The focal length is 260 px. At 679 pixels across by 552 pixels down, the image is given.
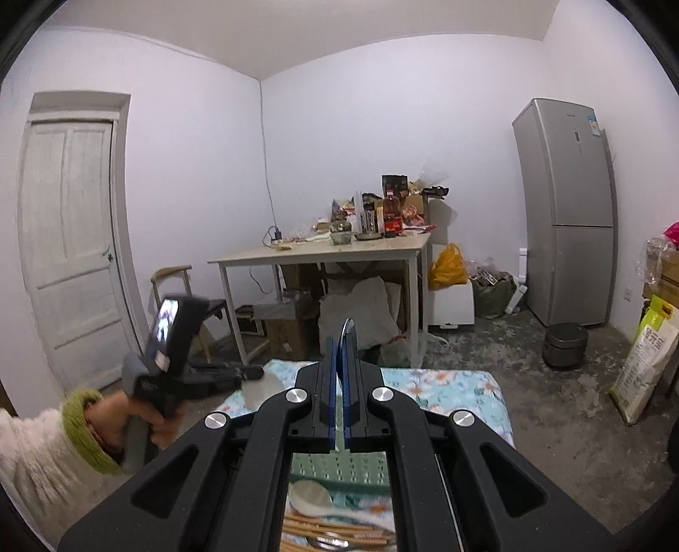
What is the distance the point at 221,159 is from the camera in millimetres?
2060

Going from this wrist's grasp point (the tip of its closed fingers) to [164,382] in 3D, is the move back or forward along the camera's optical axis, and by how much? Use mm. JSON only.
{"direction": "forward", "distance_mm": 58}

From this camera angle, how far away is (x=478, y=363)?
4.289 feet

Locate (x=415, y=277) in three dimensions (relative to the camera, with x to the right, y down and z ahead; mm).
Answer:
(324, -12, 1039)

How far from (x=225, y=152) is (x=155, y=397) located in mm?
2478

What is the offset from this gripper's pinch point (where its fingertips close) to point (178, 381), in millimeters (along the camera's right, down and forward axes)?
(-145, 56, 65)

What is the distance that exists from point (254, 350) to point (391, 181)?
62.71 inches

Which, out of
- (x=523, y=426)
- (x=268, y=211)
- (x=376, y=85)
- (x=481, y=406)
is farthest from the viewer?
(x=268, y=211)

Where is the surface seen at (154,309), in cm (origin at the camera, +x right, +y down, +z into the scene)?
(-127.6, 20.4, 150.7)

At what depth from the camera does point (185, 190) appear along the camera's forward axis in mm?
1735

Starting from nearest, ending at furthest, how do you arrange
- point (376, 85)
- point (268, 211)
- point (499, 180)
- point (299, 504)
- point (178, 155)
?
point (299, 504), point (178, 155), point (499, 180), point (376, 85), point (268, 211)

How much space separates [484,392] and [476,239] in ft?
6.26

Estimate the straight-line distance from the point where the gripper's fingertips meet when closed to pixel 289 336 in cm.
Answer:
150.3

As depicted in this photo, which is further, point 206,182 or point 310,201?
point 310,201

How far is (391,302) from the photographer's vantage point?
1700 mm

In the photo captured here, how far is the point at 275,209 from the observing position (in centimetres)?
272.5

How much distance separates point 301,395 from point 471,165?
2370 mm

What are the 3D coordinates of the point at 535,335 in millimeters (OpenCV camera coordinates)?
(1403, 383, 1414)

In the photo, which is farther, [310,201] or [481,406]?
[310,201]

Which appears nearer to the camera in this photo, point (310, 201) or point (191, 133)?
point (191, 133)

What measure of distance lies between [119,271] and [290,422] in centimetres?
207.3

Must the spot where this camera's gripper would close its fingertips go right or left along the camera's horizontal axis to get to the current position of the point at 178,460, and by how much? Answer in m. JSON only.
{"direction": "left", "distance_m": 0.044}

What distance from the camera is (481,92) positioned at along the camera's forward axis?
1624 millimetres

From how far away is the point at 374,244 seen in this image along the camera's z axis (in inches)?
49.98

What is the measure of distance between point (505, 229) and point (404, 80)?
1657mm

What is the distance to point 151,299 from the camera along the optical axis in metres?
1.48

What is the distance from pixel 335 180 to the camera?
2.38 metres
